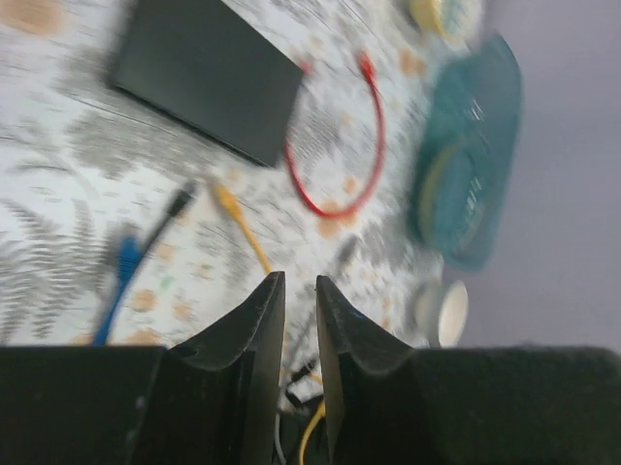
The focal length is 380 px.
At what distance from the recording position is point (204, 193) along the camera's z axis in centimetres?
33.6

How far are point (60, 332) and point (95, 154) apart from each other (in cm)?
12.9

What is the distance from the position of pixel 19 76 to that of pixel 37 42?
2.4cm

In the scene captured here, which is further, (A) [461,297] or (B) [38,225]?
(A) [461,297]

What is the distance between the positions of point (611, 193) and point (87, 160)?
2.423 ft

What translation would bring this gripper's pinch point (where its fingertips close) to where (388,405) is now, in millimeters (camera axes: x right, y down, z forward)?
(10, -1, -111)

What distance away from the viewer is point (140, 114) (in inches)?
11.22

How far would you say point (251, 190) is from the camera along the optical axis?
37.4cm

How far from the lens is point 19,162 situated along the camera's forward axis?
0.236 metres

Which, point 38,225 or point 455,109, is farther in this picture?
point 455,109

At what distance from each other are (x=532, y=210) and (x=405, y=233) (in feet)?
0.877

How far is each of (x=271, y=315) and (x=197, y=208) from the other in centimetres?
25.2

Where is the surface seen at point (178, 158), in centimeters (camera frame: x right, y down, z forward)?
(-10.3, -6.4, 31.3)

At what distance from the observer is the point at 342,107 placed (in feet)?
1.489

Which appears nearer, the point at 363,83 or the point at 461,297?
the point at 363,83

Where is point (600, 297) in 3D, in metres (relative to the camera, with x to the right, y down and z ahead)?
(0.487, 0.101, 0.616)

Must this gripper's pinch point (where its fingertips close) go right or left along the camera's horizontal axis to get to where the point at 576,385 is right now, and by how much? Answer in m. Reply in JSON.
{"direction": "right", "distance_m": 0.025}

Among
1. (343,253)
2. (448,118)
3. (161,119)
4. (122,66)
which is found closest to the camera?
(122,66)

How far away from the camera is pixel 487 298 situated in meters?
0.735

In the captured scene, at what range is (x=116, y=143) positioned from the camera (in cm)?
27.7

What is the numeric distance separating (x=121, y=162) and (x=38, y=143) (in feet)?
0.174

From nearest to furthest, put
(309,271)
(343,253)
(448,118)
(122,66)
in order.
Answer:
(122,66) → (309,271) → (343,253) → (448,118)

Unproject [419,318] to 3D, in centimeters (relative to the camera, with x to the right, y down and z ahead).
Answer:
(20.7, 14.5, 67.2)

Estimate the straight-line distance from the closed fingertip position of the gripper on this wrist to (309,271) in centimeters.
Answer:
30.7

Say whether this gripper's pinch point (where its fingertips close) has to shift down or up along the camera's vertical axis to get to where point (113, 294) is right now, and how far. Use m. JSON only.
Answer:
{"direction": "down", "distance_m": 0.027}

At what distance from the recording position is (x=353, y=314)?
9.9 cm

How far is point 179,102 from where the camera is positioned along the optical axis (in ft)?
0.916
